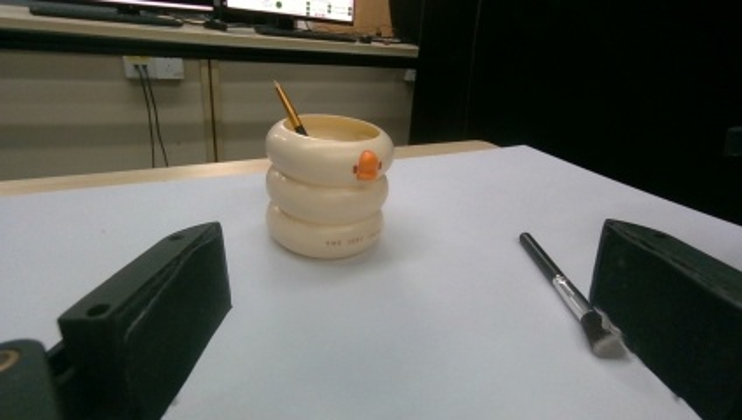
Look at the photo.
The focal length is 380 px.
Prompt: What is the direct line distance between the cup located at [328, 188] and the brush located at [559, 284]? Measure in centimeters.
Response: About 20.0 centimeters

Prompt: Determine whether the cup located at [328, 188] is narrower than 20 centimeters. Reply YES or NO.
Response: YES

